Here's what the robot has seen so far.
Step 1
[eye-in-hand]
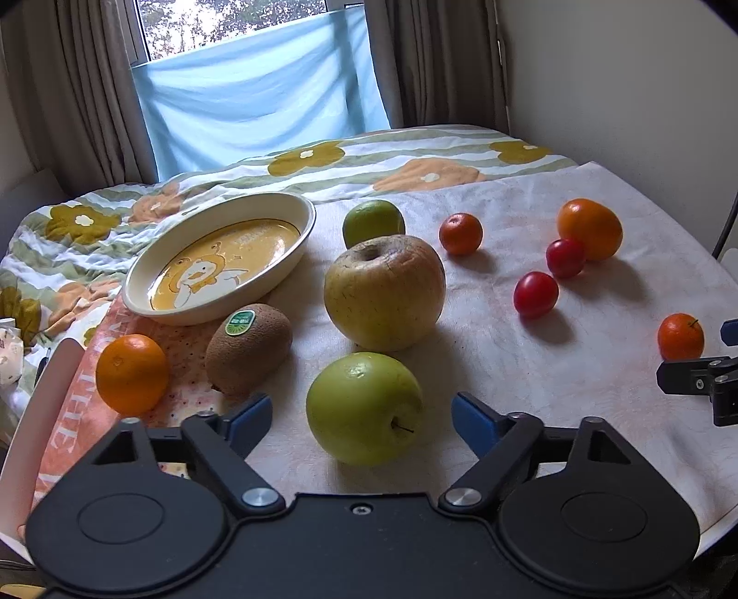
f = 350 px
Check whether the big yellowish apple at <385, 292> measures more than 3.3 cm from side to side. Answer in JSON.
{"result": true}
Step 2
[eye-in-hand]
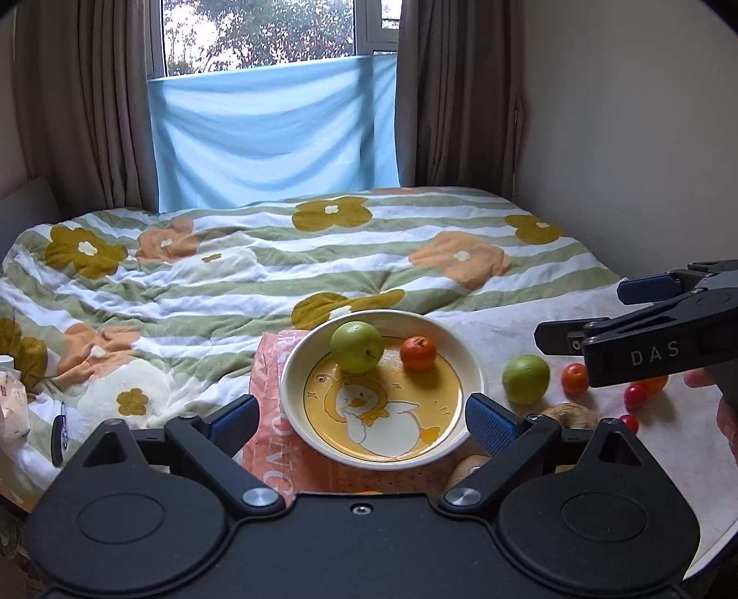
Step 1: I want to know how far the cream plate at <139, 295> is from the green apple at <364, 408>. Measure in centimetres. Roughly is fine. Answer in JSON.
{"result_cm": 26}
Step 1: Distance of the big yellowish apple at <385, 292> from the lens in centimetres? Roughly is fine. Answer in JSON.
{"result_cm": 18}
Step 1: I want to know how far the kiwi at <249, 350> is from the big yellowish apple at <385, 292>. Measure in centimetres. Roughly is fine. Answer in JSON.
{"result_cm": 9}
